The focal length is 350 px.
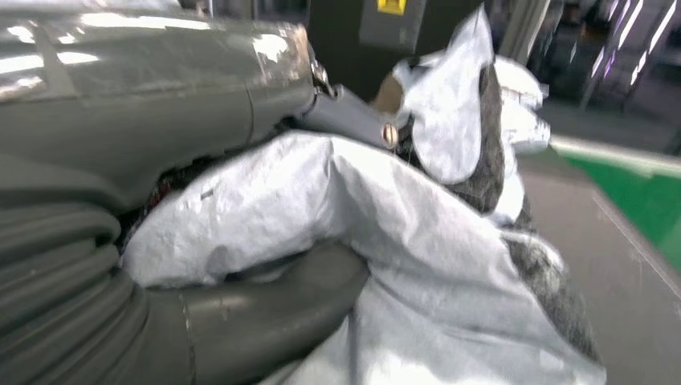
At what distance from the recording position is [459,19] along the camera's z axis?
270 millimetres

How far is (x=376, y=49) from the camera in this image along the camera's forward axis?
0.964 feet

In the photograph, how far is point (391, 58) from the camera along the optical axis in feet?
0.968

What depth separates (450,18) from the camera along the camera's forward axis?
27.1 cm

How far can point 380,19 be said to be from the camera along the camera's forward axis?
28.2 centimetres

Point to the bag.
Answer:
[417,265]
